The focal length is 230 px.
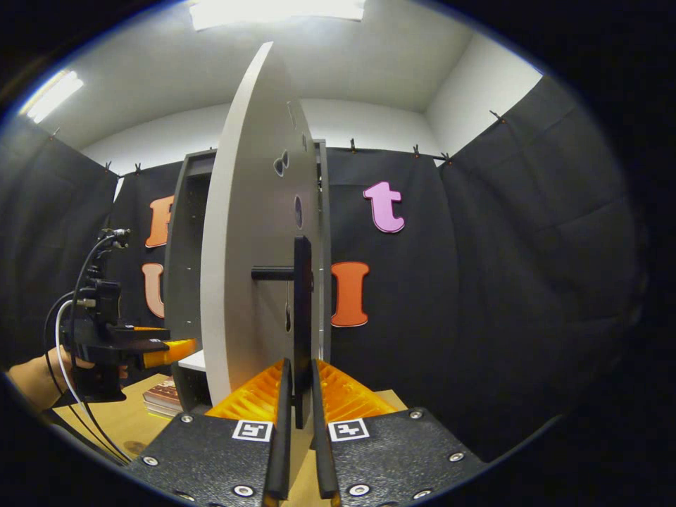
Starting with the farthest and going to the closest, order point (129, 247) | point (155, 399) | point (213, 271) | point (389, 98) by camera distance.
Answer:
point (389, 98) → point (129, 247) → point (155, 399) → point (213, 271)

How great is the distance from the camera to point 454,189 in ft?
3.373

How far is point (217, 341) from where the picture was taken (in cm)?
8.6

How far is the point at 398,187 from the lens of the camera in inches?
42.38

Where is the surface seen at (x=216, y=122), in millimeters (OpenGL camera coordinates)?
(-1009, 1360, -1481)

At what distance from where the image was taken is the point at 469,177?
0.917m

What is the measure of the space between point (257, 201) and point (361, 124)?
2.213m

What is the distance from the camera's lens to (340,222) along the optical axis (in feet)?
3.297

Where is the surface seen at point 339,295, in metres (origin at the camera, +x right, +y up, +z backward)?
(0.010, -0.193, -0.907)

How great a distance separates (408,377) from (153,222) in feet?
4.681

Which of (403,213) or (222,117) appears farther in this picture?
(222,117)

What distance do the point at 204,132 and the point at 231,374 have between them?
2141 mm

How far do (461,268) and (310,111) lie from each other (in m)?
2.116

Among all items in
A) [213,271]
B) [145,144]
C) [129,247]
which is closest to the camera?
[213,271]

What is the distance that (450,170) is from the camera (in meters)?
1.053

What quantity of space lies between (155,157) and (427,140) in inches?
100.95

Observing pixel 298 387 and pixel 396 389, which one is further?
pixel 396 389

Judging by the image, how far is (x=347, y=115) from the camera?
1895 mm

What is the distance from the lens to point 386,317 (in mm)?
886

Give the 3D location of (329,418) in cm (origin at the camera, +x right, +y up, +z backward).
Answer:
(0.0, -7.2, -6.5)

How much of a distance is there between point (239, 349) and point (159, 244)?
3.315 ft

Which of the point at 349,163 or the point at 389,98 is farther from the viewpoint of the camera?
the point at 389,98

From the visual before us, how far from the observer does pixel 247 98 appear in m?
0.124
